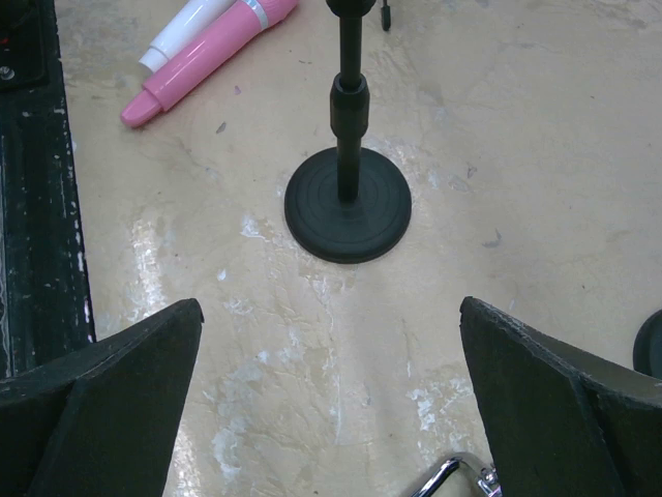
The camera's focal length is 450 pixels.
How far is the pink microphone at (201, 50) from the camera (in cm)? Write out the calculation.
Real span ≈ 3.2 cm
Opposite edges: (193, 40), (215, 67)
Apparent span = √((215 − 193)² + (67 − 40)²) = 35 px
Distance = focal length × real span / apparent span = 450 × 3.2 / 35 = 41.1 cm
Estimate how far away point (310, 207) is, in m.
0.381
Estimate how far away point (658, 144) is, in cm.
41.9
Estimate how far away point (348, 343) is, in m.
0.351
